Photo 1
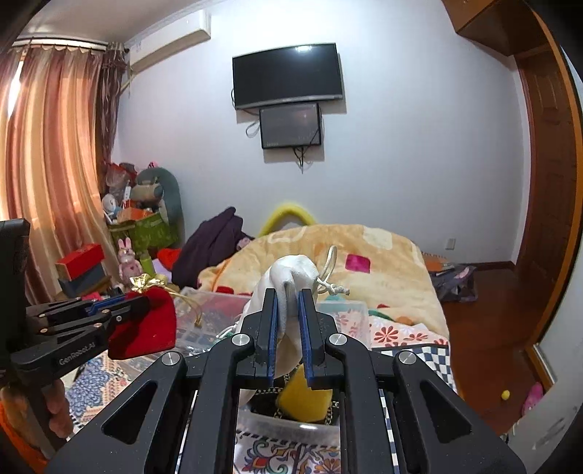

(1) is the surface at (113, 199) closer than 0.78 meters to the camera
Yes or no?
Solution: no
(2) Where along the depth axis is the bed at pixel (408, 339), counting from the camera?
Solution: roughly 0.3 meters
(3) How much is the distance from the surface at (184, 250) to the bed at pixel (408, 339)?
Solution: roughly 0.9 meters
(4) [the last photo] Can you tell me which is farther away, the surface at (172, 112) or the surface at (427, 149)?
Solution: the surface at (172, 112)
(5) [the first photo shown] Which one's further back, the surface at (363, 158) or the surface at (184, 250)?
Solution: the surface at (363, 158)
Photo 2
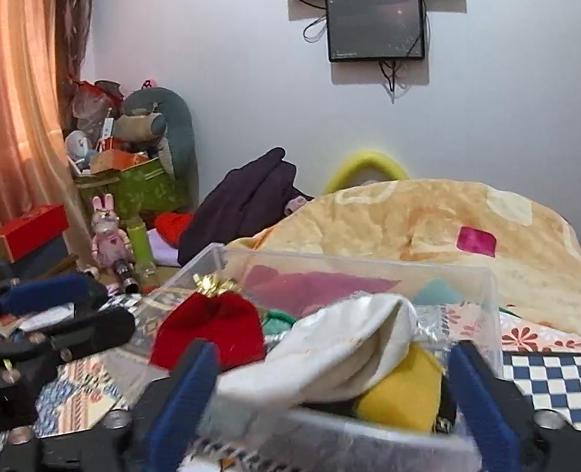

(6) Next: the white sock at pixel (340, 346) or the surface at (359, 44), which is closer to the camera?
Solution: the white sock at pixel (340, 346)
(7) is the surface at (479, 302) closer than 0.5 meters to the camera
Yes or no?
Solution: yes
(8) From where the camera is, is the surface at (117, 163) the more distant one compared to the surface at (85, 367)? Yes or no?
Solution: yes
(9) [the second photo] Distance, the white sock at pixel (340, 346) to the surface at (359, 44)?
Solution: roughly 1.4 meters
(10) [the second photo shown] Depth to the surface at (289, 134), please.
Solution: roughly 1.7 meters
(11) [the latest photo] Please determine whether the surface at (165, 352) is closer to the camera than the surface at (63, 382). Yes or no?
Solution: yes
